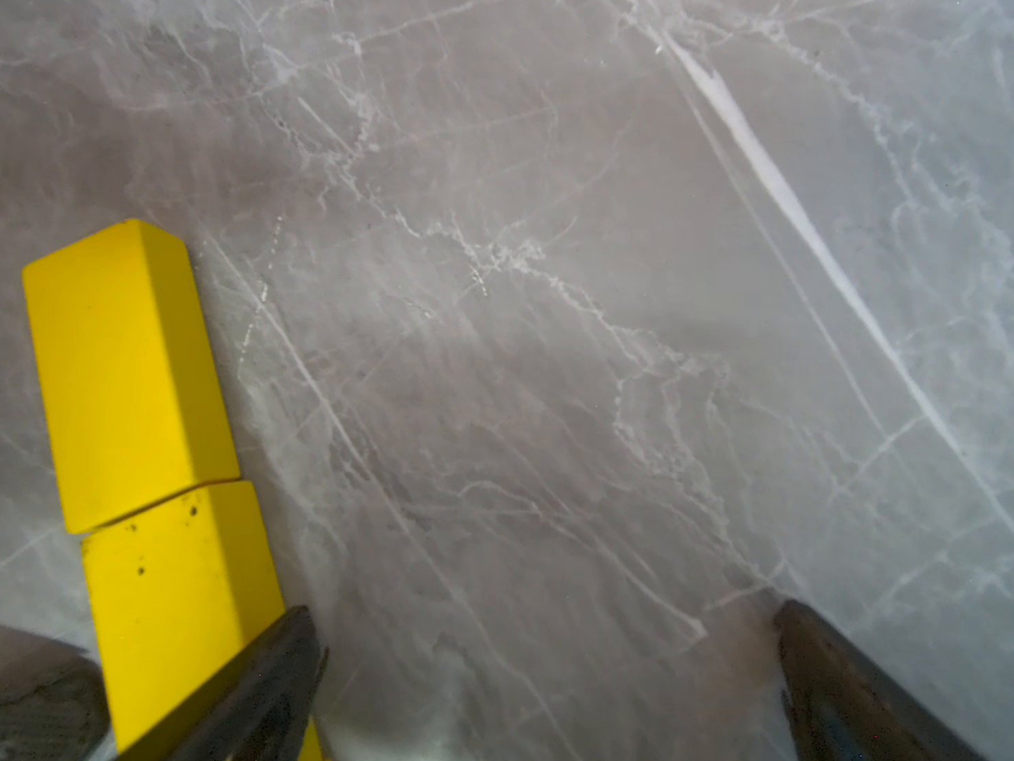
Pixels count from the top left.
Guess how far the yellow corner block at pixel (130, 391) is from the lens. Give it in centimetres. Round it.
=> 10
